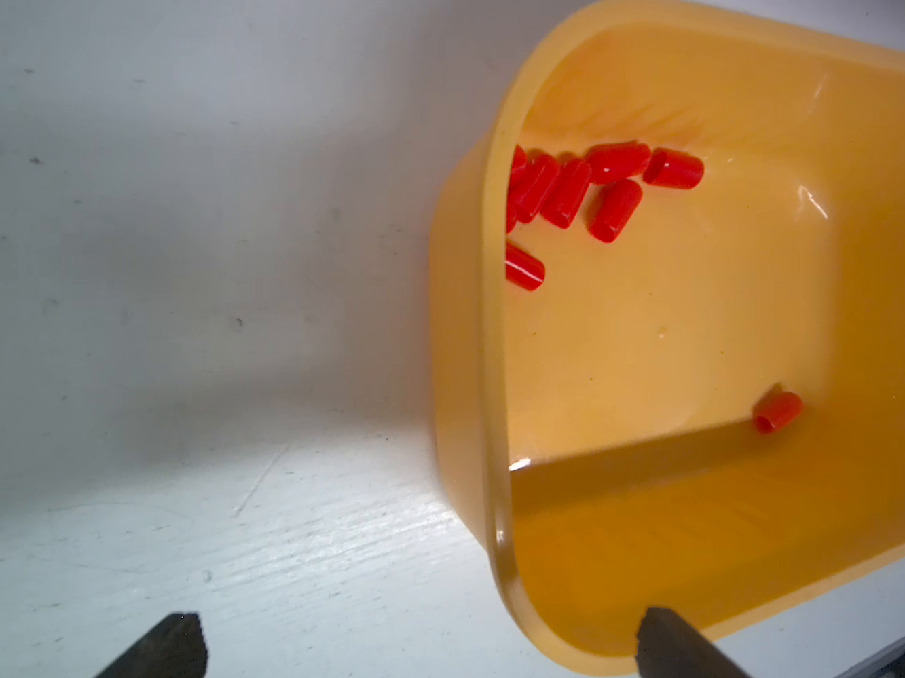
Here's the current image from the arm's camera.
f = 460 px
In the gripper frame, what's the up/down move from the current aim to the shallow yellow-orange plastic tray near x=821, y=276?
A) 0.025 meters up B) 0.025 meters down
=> A) 0.025 meters up
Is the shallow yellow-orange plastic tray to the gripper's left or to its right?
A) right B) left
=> A) right
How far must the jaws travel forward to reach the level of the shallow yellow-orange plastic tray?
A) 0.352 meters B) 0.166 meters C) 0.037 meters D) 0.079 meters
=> B) 0.166 meters
